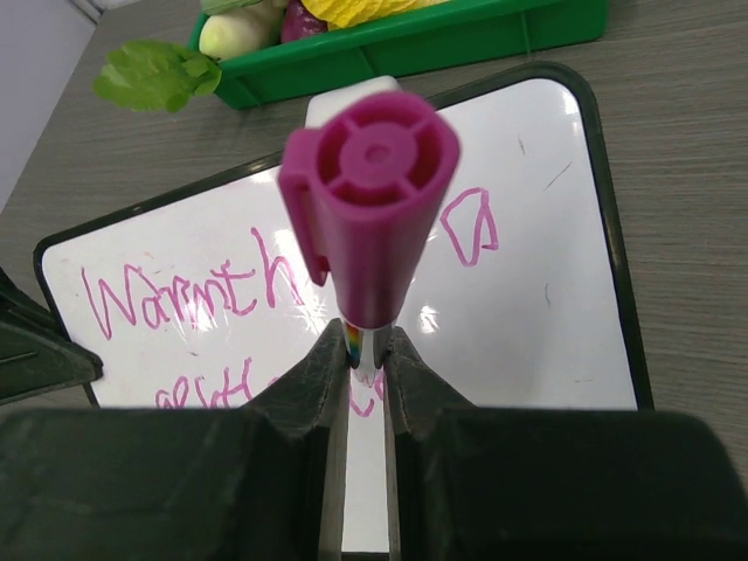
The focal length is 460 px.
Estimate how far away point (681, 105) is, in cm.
27.7
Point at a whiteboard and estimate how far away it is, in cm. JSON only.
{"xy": [185, 286], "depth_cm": 23.0}
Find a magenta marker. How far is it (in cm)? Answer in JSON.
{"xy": [365, 180], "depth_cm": 4.5}
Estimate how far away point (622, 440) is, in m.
0.033
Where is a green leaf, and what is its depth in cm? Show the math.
Location: (149, 75)
Edges: (155, 109), (159, 41)
Size in pixels = sqrt((159 - 155)^2 + (109 - 41)^2) = 68 px
Physical size: about 5.7 cm
Distance from the camera = focal length * physical size / size in pixels = 460 * 5.7 / 68 = 38.6 cm
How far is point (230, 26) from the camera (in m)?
0.394
